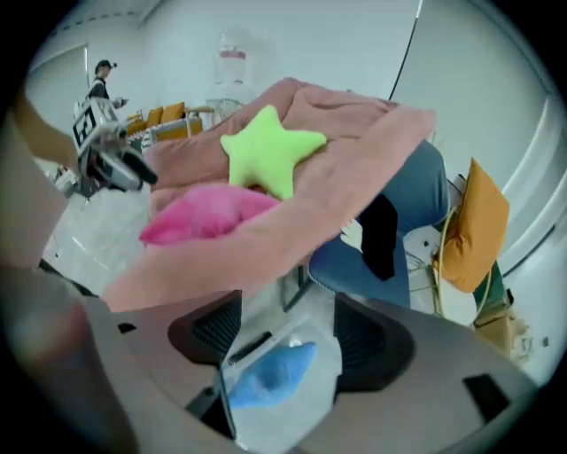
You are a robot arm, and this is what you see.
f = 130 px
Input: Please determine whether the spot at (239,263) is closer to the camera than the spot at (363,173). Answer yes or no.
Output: yes
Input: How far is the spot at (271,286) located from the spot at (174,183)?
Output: around 26.2 in
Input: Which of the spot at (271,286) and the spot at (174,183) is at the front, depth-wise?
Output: the spot at (174,183)
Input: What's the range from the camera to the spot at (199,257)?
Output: around 5.3 in
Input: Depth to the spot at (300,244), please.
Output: around 6.2 in
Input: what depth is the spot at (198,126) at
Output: around 45.5 in
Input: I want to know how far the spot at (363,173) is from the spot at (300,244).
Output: around 5.2 in
